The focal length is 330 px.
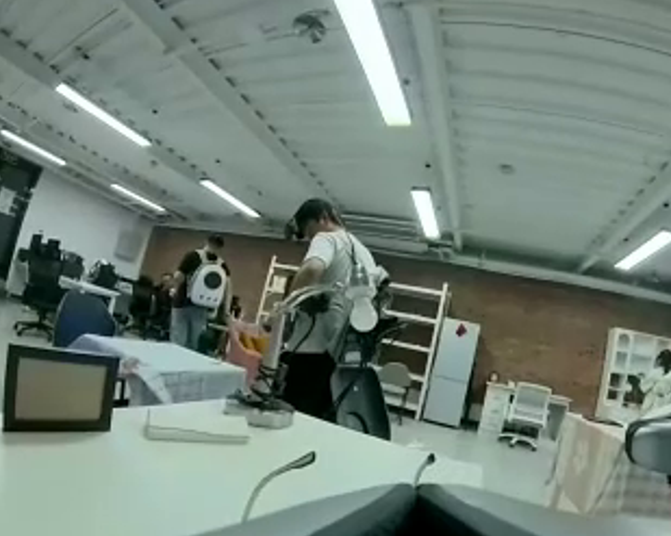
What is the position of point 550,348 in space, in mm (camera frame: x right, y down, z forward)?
(2981, 1083, 3833)

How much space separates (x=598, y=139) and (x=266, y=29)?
2.68m

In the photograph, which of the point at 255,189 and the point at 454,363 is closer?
the point at 454,363

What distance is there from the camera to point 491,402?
381.3cm

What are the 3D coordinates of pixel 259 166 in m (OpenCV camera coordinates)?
(-1.017, -1.347, 4.386)

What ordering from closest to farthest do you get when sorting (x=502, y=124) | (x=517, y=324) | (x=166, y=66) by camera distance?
(x=502, y=124) → (x=166, y=66) → (x=517, y=324)

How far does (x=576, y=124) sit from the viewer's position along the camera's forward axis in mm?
2033

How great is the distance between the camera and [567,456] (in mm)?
1284

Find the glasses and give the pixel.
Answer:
(287, 474)

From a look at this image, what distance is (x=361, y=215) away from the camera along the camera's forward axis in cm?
501.4

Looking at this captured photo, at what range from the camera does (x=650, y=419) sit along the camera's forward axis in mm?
111

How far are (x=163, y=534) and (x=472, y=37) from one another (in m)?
2.49

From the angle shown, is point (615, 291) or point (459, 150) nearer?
point (459, 150)

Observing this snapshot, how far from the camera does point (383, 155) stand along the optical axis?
3461mm

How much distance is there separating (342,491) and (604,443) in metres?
1.31

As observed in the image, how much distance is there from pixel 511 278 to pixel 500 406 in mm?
1864

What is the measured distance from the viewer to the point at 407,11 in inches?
69.49

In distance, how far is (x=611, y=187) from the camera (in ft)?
8.12
